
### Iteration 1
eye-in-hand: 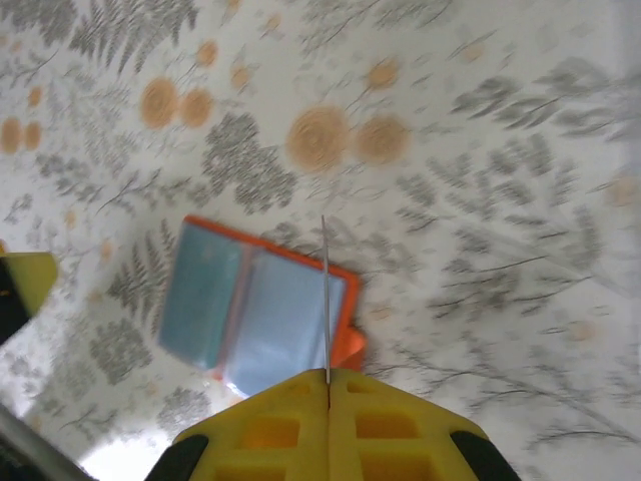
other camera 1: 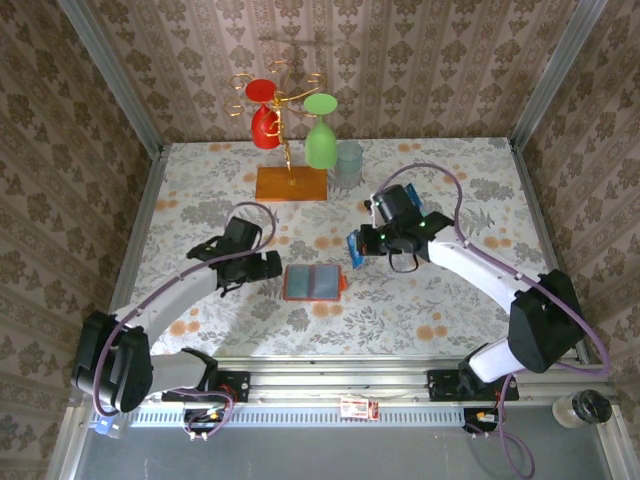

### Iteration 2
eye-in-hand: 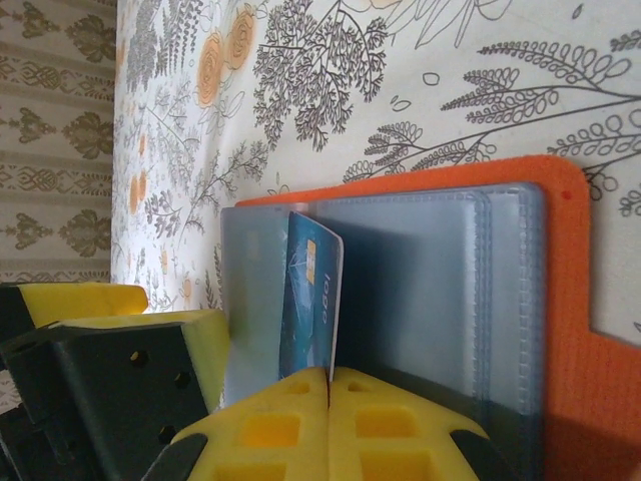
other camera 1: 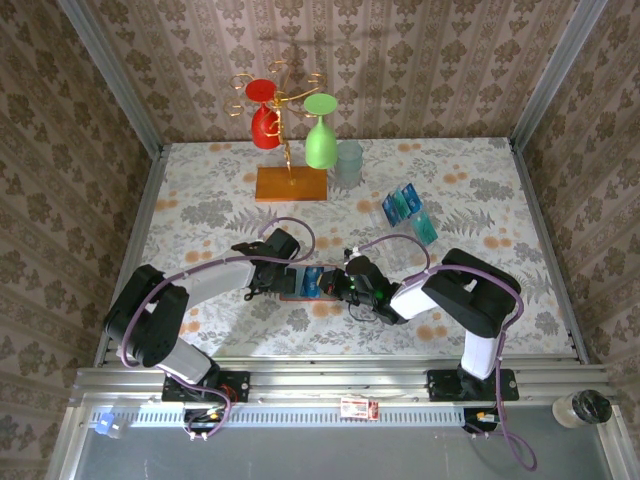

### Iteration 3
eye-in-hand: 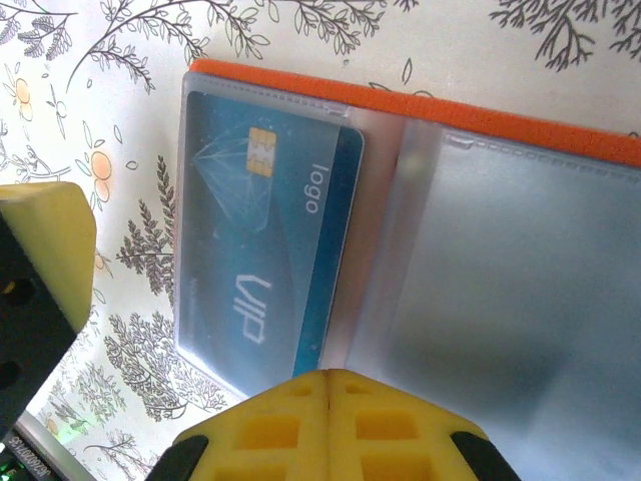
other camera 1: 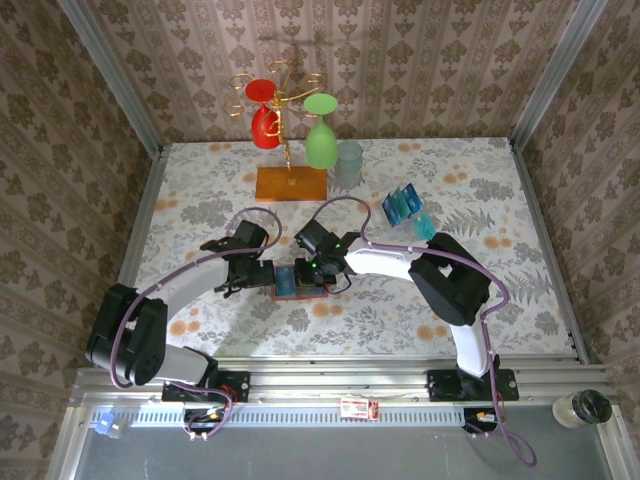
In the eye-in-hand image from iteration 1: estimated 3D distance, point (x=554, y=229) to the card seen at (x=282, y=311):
0.153 m
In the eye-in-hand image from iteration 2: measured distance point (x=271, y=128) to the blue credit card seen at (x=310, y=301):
0.084 m
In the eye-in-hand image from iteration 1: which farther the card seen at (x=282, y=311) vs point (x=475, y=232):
The card seen at (x=282, y=311)
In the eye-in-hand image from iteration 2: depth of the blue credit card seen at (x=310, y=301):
0.105 m
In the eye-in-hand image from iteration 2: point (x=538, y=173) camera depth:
0.070 m
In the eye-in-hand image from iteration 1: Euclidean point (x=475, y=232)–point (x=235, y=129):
0.172 m
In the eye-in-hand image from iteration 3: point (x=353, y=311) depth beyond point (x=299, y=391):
0.022 m
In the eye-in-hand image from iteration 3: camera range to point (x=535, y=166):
0.074 m
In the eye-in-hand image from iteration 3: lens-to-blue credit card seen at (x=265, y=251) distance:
0.108 m
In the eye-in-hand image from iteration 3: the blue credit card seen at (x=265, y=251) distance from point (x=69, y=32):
0.115 m
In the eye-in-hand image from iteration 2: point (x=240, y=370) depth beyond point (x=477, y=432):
0.098 m
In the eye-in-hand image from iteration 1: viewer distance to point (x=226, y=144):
0.275 m
